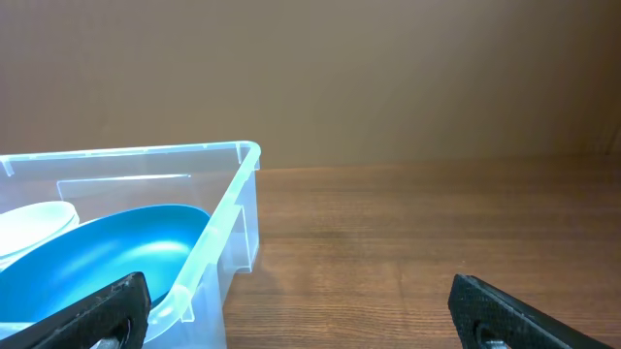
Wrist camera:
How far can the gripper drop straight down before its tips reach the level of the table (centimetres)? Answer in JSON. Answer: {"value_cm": 19.0}
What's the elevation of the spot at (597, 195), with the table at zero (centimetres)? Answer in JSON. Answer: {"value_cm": 0.0}
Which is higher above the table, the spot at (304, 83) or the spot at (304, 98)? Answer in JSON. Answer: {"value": "spot at (304, 83)"}
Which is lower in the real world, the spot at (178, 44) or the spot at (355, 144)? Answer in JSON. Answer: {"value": "spot at (355, 144)"}
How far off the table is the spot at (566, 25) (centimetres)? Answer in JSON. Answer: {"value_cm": 23.1}
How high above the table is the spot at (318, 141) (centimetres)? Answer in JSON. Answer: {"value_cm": 5.2}
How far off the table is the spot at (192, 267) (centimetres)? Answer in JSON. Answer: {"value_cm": 13.6}
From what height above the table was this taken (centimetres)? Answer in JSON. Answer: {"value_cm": 26.2}
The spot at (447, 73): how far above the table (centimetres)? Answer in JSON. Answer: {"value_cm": 16.6}
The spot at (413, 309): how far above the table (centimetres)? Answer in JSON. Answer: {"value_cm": 0.0}
